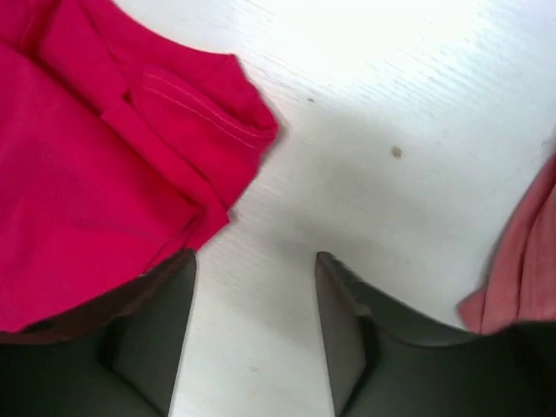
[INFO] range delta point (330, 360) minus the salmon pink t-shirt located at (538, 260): -3.0 inches
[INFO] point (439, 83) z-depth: 7.6 inches
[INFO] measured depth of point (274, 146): 8.8 inches
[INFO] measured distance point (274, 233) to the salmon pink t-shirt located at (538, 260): 5.6 inches
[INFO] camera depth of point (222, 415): 11.9 inches
